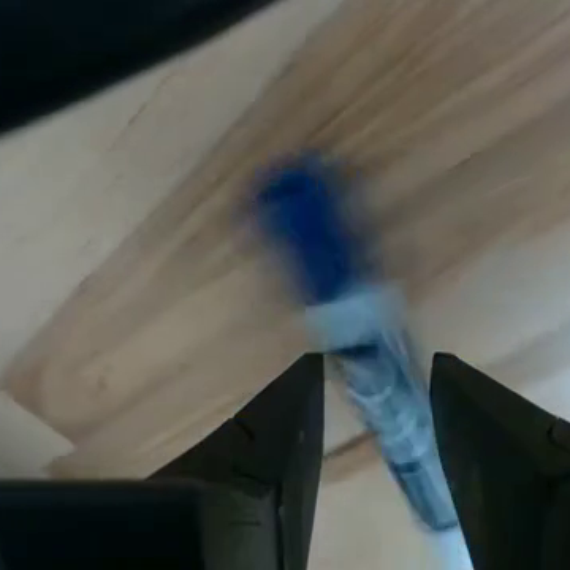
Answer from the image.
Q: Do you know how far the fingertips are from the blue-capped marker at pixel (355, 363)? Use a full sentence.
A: Measured from the fingertips, the blue-capped marker at pixel (355, 363) is 0.009 metres away.
